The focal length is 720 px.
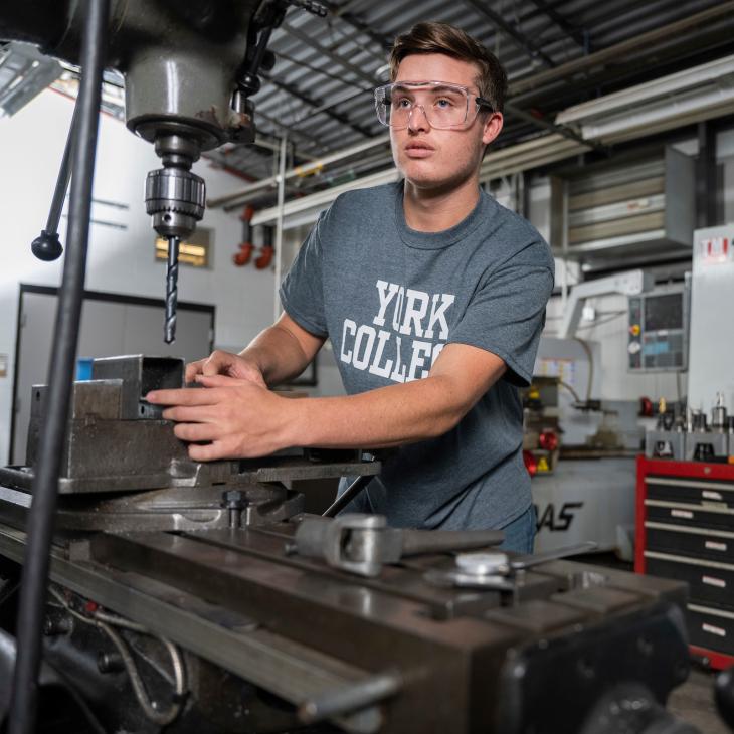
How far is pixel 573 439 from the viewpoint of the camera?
12.8 feet

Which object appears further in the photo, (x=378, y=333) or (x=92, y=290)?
(x=92, y=290)

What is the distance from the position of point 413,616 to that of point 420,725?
6 centimetres

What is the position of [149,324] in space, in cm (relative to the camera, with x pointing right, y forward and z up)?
(-170, 564, 33)

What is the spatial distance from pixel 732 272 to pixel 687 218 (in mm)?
1395

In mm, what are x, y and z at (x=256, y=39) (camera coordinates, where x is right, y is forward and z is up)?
(-128, 840, 381)

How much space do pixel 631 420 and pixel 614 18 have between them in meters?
2.19

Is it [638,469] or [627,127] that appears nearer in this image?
[638,469]

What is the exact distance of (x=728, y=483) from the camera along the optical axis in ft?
8.44

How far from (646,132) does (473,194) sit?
2.92 m

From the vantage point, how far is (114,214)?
555cm

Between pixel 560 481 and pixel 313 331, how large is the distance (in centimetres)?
272

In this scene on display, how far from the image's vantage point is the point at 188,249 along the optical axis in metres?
5.99

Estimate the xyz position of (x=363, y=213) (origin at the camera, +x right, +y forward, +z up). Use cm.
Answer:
(-1, 118, 25)

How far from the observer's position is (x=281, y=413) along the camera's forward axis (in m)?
0.73

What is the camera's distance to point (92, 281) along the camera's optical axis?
5.39m

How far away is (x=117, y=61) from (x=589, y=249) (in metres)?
4.01

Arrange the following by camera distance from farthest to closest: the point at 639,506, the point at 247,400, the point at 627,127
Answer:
the point at 627,127
the point at 639,506
the point at 247,400

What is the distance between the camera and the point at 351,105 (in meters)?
5.04

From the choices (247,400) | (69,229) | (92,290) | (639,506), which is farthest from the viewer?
(92,290)

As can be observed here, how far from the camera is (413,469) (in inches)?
42.0

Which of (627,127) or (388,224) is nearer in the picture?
(388,224)

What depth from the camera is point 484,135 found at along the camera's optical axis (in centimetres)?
111
